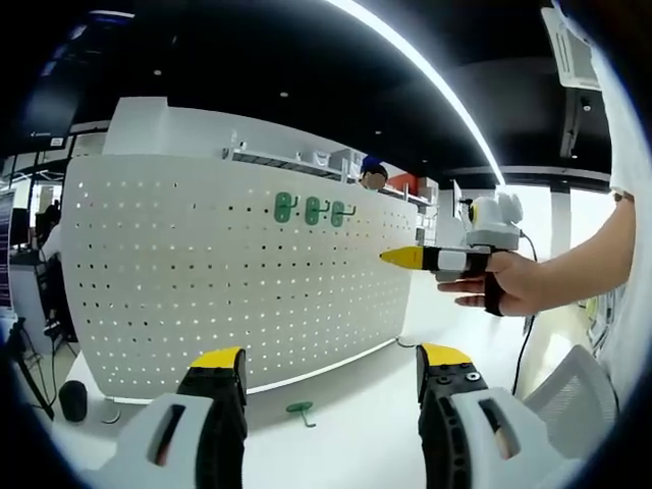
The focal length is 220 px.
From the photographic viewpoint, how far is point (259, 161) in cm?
229.5

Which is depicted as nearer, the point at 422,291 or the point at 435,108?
the point at 422,291

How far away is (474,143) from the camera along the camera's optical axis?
9.479ft

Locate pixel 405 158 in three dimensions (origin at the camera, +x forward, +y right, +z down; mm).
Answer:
(3798, 1521, -1778)

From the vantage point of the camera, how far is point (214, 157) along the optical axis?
2.246m

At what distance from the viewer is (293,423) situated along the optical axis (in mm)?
245

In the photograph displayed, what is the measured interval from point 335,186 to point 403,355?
420mm

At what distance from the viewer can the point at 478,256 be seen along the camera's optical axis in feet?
0.672

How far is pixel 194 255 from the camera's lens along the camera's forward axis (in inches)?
9.33

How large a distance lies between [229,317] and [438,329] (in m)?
0.619

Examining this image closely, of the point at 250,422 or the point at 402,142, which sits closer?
the point at 250,422

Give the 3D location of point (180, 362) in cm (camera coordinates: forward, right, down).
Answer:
(22.8, -21.7, 16.6)

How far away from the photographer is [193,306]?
24.1cm

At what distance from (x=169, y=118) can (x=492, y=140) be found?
16.066 feet

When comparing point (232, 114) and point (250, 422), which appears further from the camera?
point (232, 114)

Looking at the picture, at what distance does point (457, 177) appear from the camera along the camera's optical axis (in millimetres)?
4453

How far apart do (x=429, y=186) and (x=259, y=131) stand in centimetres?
375.9

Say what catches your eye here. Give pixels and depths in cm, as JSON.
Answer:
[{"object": "bench", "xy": [346, 428], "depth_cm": 24.1}, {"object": "white pegboard", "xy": [183, 275], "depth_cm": 23.1}]
